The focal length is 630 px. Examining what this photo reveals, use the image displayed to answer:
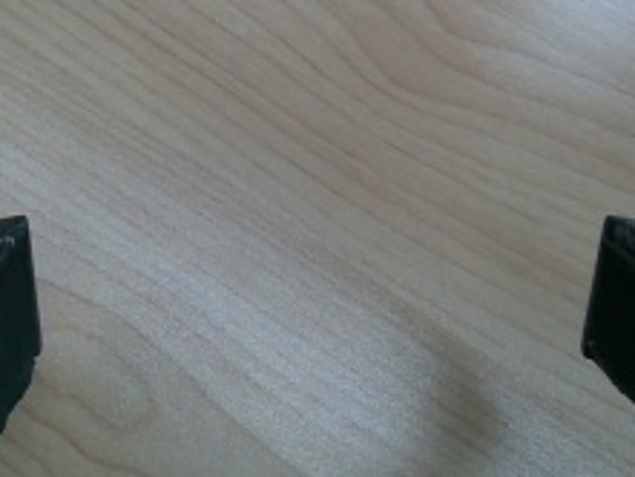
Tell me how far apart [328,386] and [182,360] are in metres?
0.027

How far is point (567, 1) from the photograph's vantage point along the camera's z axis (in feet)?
0.582

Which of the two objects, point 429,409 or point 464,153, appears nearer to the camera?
point 429,409

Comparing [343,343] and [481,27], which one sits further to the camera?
[481,27]

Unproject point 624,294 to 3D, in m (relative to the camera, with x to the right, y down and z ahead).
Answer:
(0.042, 0.008, 0.091)

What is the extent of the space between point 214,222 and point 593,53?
0.113m

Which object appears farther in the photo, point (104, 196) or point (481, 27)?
point (481, 27)

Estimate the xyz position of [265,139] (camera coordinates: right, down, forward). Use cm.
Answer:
(-1.2, -2.2, 13.8)

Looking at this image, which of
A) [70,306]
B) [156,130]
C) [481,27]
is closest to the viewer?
[70,306]

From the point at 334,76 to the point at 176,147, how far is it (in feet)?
0.142

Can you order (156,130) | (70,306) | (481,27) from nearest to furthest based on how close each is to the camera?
(70,306) → (156,130) → (481,27)

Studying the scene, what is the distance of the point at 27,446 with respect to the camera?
101 millimetres

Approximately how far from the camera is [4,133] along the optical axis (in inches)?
4.94

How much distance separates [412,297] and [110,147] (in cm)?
7.0

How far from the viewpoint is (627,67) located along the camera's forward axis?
169 millimetres

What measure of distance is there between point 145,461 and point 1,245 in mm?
46

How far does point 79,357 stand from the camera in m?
0.109

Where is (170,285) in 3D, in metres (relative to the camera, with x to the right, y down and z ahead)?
(-0.028, 0.009, 0.119)

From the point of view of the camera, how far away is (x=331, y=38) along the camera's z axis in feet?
0.507

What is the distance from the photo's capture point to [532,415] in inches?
4.84

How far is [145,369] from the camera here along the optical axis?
111 millimetres

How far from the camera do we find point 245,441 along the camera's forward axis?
0.359 ft

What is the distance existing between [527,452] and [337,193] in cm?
6.1
